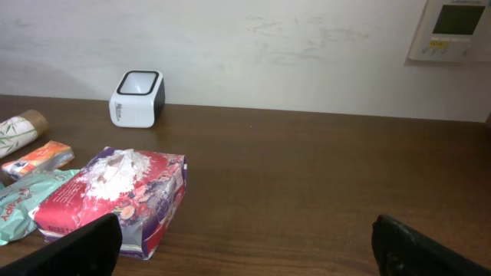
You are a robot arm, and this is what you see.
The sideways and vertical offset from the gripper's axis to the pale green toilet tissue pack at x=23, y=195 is 0.259 m to the left and 0.111 m down.
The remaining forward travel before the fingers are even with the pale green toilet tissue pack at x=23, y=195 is 0.160 m.
